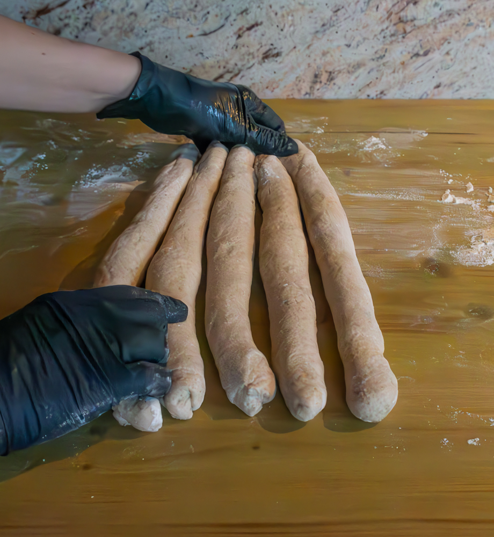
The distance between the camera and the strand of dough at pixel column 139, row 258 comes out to 44.7 cm.
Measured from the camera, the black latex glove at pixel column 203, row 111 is 55.3 cm away.
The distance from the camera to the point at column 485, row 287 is 46.1 cm.
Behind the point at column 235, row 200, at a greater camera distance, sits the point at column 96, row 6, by 11.4 cm.
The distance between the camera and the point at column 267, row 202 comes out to 50.5 cm.
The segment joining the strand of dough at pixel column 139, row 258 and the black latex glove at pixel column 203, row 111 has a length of 19.5 cm.
